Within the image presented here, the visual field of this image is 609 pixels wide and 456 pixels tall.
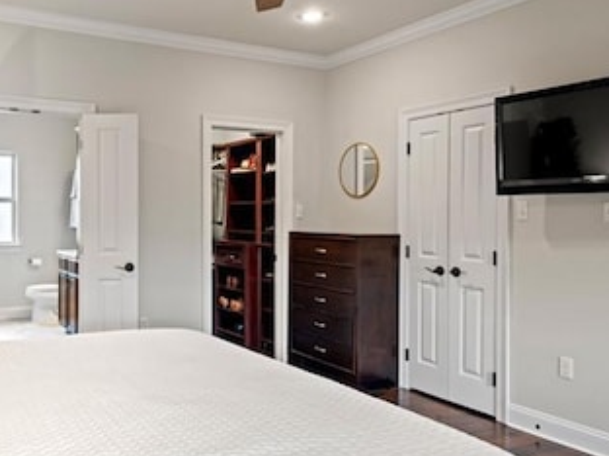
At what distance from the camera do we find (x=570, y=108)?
3.50m

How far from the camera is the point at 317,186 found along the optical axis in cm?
531

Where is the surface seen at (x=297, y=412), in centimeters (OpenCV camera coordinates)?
(-3, 48, 157)

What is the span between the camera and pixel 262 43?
4.73 meters

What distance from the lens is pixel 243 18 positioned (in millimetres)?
4093

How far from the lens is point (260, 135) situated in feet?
17.8

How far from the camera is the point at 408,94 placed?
4.63 metres

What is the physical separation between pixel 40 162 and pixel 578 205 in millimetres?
5662

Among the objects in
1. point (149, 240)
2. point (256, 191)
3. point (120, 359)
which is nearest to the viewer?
point (120, 359)

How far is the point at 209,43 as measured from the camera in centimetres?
455

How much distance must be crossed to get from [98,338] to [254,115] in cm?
295

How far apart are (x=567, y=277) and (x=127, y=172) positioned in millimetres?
2753

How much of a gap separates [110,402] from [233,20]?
3239 mm

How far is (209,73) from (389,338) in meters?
2.46

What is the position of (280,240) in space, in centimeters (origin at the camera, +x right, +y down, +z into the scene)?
(-23, 11, 508)

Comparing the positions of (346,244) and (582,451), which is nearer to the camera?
(582,451)

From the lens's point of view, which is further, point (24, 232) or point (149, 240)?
point (24, 232)

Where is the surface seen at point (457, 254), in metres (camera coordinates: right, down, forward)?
(0.99, 0.18, 4.30)

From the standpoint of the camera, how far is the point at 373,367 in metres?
4.57

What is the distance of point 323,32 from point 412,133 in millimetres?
1005

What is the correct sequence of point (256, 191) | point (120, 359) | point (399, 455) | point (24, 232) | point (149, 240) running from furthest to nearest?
point (24, 232) > point (256, 191) > point (149, 240) > point (120, 359) > point (399, 455)

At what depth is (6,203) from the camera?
6.57 m

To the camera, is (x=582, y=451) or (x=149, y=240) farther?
(x=149, y=240)
